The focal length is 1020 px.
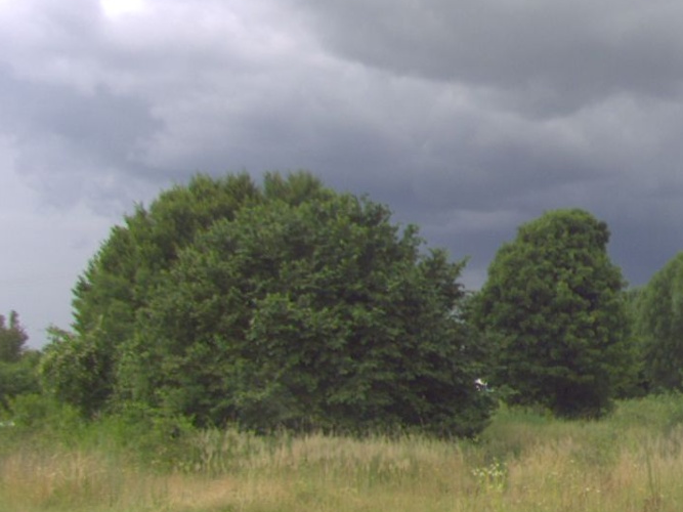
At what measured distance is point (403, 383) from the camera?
24722 mm

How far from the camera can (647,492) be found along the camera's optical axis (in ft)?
42.9

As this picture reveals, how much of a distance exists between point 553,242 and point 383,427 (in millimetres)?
26738

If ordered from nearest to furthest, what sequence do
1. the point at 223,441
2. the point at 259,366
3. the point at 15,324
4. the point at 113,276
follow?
1. the point at 223,441
2. the point at 259,366
3. the point at 113,276
4. the point at 15,324

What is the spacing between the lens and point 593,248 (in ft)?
165

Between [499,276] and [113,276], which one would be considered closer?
[113,276]

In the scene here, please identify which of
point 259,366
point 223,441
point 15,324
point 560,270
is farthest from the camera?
point 15,324

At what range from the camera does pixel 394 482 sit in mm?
17781

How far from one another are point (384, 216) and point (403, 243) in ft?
2.49

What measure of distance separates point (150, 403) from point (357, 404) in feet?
17.3

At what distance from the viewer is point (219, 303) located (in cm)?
2413

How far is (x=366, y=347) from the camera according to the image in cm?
2406

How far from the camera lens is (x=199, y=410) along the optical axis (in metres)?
24.0

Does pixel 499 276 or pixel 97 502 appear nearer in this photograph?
pixel 97 502

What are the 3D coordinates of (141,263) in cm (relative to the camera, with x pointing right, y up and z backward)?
(-593, -32, -3383)

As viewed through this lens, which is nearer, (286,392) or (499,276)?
(286,392)

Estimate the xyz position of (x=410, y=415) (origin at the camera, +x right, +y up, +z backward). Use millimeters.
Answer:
(1621, -3702, -24761)

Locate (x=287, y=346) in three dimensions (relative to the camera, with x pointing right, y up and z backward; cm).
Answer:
(-116, -196, -2337)

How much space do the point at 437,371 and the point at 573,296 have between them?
23.1 m

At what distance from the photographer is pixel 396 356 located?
23821 mm

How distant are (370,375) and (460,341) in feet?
9.96

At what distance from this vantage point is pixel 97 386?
31.4 metres

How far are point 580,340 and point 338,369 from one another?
2579 centimetres
